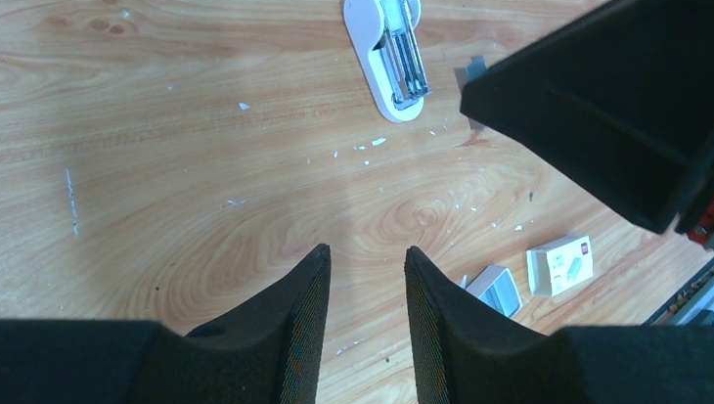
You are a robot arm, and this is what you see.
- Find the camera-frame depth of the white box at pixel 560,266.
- Roughly 0.276 m from the viewpoint.
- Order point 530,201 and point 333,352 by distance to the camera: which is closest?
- The closer one is point 333,352.
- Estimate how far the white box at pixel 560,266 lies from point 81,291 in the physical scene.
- 0.264 m
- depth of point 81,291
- 0.144 m from the camera.
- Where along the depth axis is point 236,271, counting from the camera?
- Close to 0.174 m.
